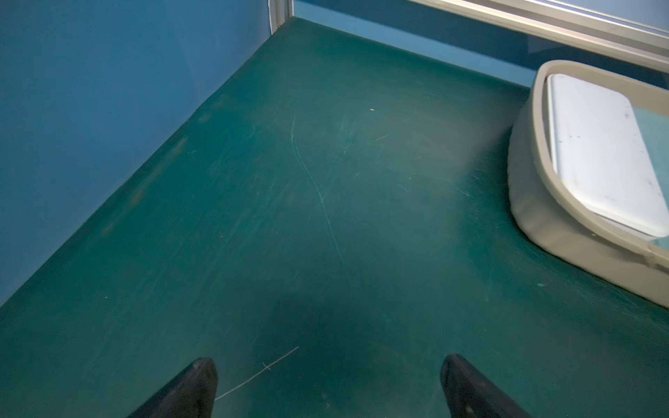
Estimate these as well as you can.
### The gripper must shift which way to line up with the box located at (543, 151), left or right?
right

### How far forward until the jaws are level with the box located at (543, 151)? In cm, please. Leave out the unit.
13.9

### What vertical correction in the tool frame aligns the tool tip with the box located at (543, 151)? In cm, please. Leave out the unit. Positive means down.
-4.5

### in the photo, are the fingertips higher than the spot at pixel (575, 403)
yes

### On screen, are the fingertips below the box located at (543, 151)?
yes

